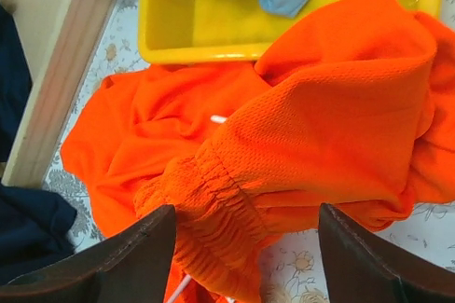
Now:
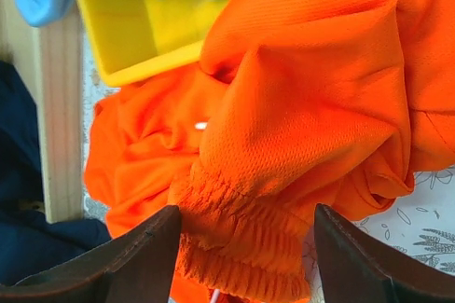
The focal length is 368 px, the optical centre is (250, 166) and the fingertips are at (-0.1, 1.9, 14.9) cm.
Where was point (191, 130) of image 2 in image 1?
[208, 122]
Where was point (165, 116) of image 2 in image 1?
[186, 104]
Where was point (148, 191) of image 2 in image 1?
[149, 170]
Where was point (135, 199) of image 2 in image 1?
[133, 174]
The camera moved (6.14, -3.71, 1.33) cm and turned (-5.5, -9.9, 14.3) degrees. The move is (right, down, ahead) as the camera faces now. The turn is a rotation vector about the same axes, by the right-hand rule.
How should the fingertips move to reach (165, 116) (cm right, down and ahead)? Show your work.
Same point in image 1: (186, 104)
Lens distortion: small
With the camera's turn undone = (186, 104) rotated by (5.5, 9.9, -14.3) degrees = (231, 79)
Disparity in x = 231 - 165 = 66 px
Pixels from centre = 231 - 250 = -19 px
Depth = (focal length · move right - pixels from centre · move ahead) / disparity = (368 · 6.14 - (-19) · 1.33) / 66 = (2259.52 - (-25.27)) / 66 = 2284.79 / 66 = 34.6 cm
Right of the camera = (x - centre x) · depth / focal length = (165 - 250) · 34.6 / 368 = -8.0 cm
Down from the camera = (y - centre y) · depth / focal length = (116 - 166) · 34.6 / 368 = -4.7 cm
From the fingertips = (right, down, depth) - fingertips = (-8.0, -4.7, 34.6) - (-0.1, 1.9, 14.9) = (-7.9, -6.6, 19.7) cm
Would the fingertips close on that exact spot? no
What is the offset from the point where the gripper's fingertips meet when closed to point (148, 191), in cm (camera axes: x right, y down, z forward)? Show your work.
Same point in image 1: (149, 170)
Lens distortion: small
With the camera's turn undone = (149, 170) rotated by (5.5, 9.9, -14.3) degrees = (214, 152)
Disparity in x = 214 - 148 = 66 px
Pixels from centre = 214 - 250 = -36 px
Depth = (focal length · move right - pixels from centre · move ahead) / disparity = (368 · 6.14 - (-36) · 1.33) / 66 = (2259.52 - (-47.88)) / 66 = 2307.4 / 66 = 35.0 cm
Right of the camera = (x - centre x) · depth / focal length = (148 - 250) · 35.0 / 368 = -9.7 cm
Down from the camera = (y - centre y) · depth / focal length = (191 - 166) · 35.0 / 368 = 2.4 cm
From the fingertips = (right, down, depth) - fingertips = (-9.7, 2.4, 35.0) - (-0.1, 1.9, 14.9) = (-9.6, 0.5, 20.1) cm
Would the fingertips close on that exact spot? no
